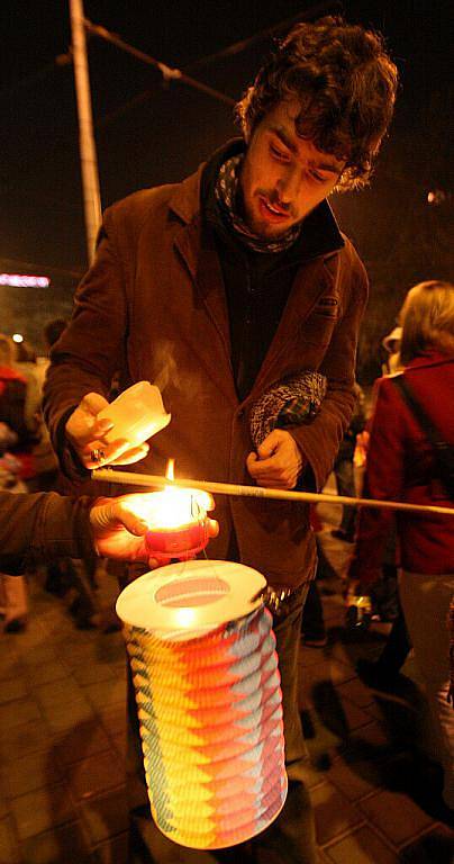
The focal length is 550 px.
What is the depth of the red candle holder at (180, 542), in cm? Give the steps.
Opposite edges: (146, 547), (208, 535)
Real size: about 12.6 cm
Size in pixels = sqrt((208 - 146)^2 + (547 - 535)^2) = 63 px
Depth = focal length * real size / size in pixels = 550 * 12.6 / 63 = 110.0 cm
